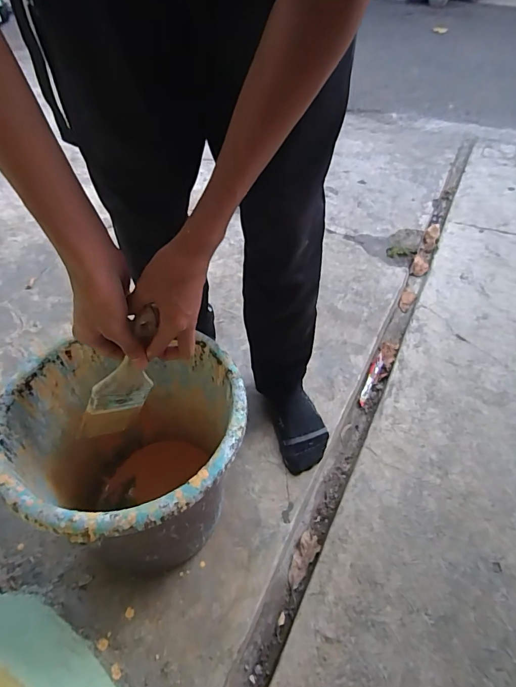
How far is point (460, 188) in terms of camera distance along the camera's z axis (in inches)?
63.59

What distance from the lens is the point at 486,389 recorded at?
3.073 feet

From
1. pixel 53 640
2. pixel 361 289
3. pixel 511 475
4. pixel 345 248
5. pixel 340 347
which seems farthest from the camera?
pixel 345 248

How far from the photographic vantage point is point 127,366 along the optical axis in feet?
1.520

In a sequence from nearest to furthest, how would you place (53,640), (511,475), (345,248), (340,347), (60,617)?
1. (53,640)
2. (60,617)
3. (511,475)
4. (340,347)
5. (345,248)

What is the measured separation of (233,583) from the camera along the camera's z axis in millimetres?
629

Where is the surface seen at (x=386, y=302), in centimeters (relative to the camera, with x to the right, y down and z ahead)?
(37.7, -12.1, 112.0)

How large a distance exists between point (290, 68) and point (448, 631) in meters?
0.820

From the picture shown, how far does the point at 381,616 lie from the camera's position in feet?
2.142

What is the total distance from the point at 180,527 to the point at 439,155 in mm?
1958

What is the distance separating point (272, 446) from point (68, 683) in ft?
1.479

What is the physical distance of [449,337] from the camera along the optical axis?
105.7cm

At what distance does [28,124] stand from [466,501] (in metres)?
0.891

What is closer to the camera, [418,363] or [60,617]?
[60,617]

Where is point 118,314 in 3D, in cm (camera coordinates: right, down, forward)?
(-13.7, -2.9, 38.9)

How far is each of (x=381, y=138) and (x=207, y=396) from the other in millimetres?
1863

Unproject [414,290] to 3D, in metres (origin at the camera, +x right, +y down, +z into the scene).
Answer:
(0.507, -0.172, 1.239)

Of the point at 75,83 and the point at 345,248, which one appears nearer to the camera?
the point at 75,83

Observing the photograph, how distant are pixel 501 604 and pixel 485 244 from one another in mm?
1139

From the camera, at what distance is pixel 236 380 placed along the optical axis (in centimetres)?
50.1

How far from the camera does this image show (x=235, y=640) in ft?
1.905

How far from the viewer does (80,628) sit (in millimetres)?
584
